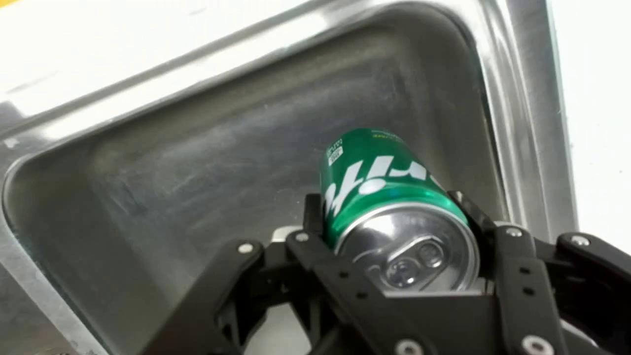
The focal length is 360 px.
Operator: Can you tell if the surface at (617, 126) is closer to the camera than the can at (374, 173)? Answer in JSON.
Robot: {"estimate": false}
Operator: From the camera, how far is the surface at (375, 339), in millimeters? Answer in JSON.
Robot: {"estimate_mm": 71}
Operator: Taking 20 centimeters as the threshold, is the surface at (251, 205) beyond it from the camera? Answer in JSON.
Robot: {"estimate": true}
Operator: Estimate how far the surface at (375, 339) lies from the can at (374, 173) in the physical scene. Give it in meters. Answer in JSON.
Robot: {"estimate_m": 0.086}
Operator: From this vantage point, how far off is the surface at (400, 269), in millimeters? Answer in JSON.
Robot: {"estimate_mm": 137}
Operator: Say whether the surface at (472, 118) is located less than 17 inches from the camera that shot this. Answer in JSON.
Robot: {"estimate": true}
